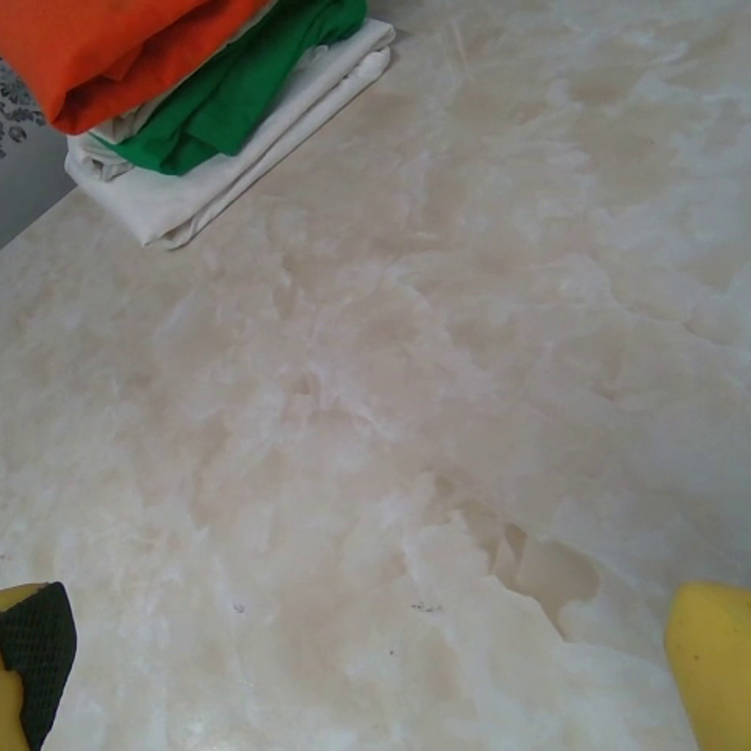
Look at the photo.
I need to line up with the green t-shirt at (241, 86). How far sideways?
8.5 cm left
How far away from the viewer does the off-white t-shirt at (257, 149) sit?
42.4 cm
How far ahead along the tool axis is the green t-shirt at (241, 86) from the TCP?
40.2 cm
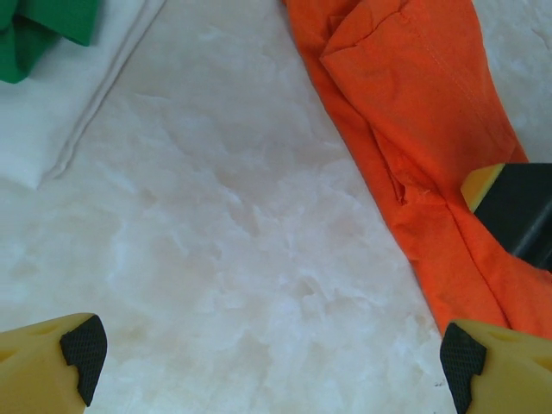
I need to line up with the green shirt at (48, 26). How far sideways?
11.7 cm left
How far away from the viewer does the green shirt at (48, 26) sit?
17.4 cm
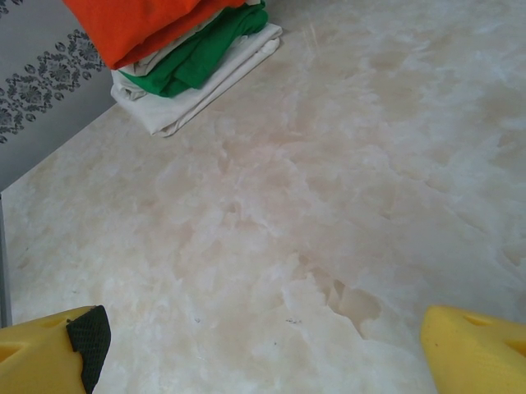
I need to line up with the green t-shirt at (201, 57). How far sideways?
8.2 cm left
How far away from the viewer does the off-white t-shirt at (193, 93) sit?
43.8 cm
